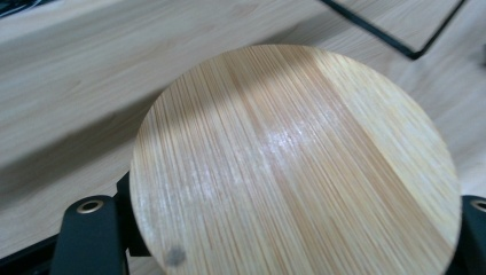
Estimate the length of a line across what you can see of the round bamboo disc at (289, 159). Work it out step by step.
Physical size ≈ 8.5 cm
Edge pixels: (133, 159), (451, 159)
Size in pixels = 451 − 133 = 318 px
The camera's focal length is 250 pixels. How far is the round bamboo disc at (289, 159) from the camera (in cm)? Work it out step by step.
Depth = focal length × physical size / size in pixels = 250 × 8.5 / 318 = 6.7 cm
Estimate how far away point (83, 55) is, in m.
0.332
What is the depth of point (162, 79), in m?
0.309
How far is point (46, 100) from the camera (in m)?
0.293
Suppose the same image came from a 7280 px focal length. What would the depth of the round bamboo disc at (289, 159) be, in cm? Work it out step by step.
Depth = focal length × physical size / size in pixels = 7280 × 8.5 / 318 = 194.6 cm
